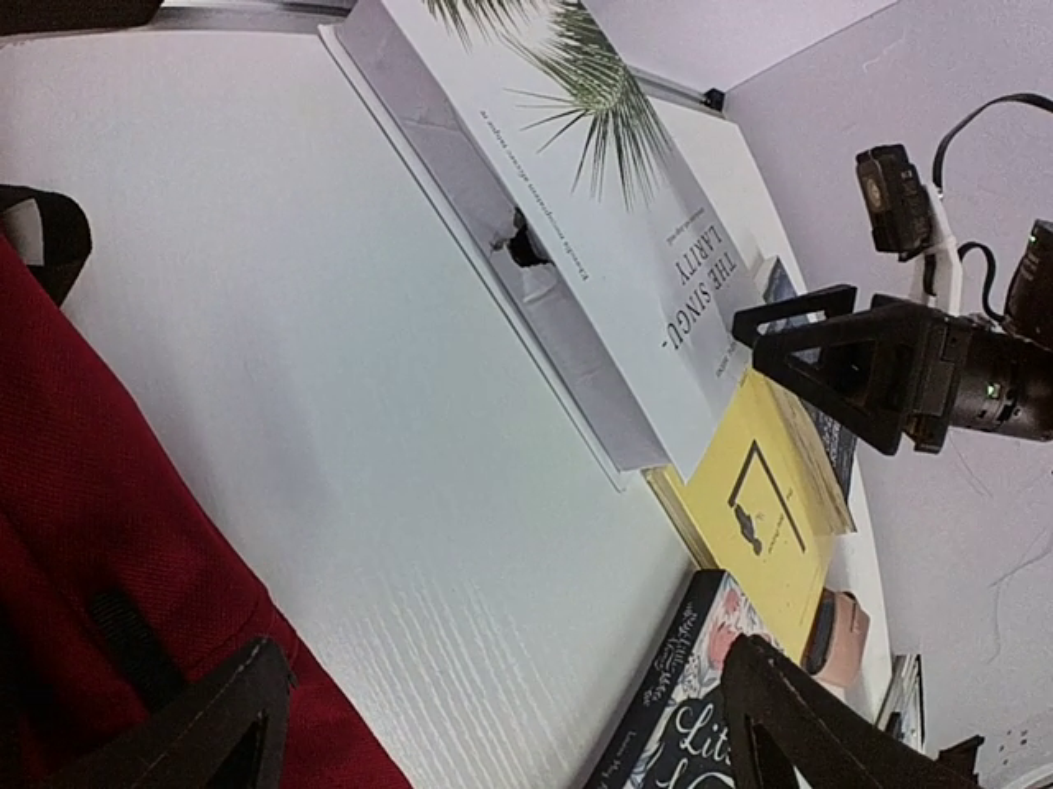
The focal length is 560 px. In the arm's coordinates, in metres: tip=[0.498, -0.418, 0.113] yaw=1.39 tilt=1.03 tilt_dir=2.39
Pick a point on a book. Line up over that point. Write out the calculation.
Book: pixel (670, 738)
Going straight down, the gripper lands at: (312, 623)
Offset right in the picture ≈ 0.165 m
Offset up in the picture ≈ -0.064 m
Picture right, in the arm's axes = (cos(yaw), sin(yaw)) = (cos(1.39), sin(1.39)) = (0.180, 0.984)
Picture up, in the arm's axes = (-sin(yaw), cos(yaw)) = (-0.984, 0.180)
Move = offset right × picture right + offset up × picture up = 0.165 × (0.180, 0.984) + (-0.064) × (-0.984, 0.180) = (0.093, 0.151) m
New position = tip + move = (0.498, -0.418) + (0.093, 0.151) = (0.591, -0.267) m
Length of the move = √(0.093² + 0.151²) = 0.177 m
Lined up to begin with (within 0.02 m)? 0.177 ≥ 0.02, so no
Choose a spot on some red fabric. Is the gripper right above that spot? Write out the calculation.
Red fabric: pixel (101, 516)
Going straight down, the gripper lands at: (312, 623)
Offset right in the picture ≈ -0.070 m
Offset up in the picture ≈ 0.023 m
Picture right, in the arm's axes = (cos(yaw), sin(yaw)) = (cos(1.39), sin(1.39)) = (0.180, 0.984)
Picture up, in the arm's axes = (-sin(yaw), cos(yaw)) = (-0.984, 0.180)
Move = offset right × picture right + offset up × picture up = -0.070 × (0.180, 0.984) + 0.023 × (-0.984, 0.180) = (-0.035, -0.065) m
New position = tip + move = (0.498, -0.418) + (-0.035, -0.065) = (0.463, -0.483) m
Length of the move = √((-0.035)² + (-0.065)²) = 0.074 m
Lined up (within 0.02 m)? 0.074 ≥ 0.02, so no
